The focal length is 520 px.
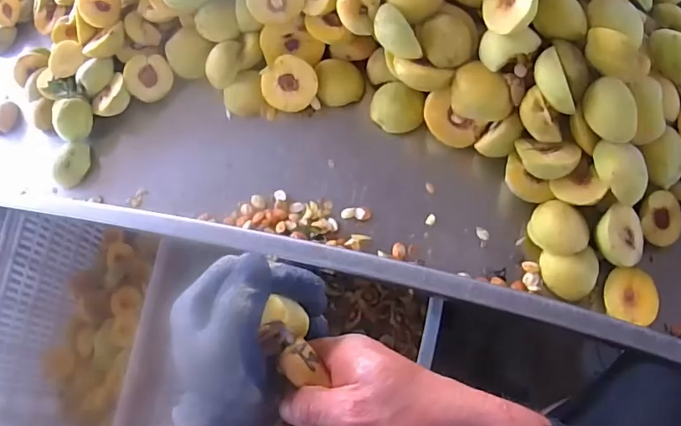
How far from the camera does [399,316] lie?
2.729 feet

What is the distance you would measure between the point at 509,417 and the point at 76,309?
2.794 ft

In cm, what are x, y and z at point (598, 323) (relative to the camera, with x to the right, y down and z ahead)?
(22.4, 7.8, 39.3)

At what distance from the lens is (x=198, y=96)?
626 millimetres

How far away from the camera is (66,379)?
2.765 ft

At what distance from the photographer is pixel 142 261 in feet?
2.945

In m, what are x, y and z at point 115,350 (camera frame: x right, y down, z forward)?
(-0.399, 0.240, 0.832)

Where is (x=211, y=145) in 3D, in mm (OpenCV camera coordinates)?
(-147, -82, 589)

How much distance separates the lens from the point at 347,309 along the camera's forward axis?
0.865 m

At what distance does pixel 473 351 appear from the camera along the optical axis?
30.02 inches

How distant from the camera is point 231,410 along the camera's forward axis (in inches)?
11.74

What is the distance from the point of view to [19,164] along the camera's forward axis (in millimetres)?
703

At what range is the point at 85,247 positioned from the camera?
37.97 inches
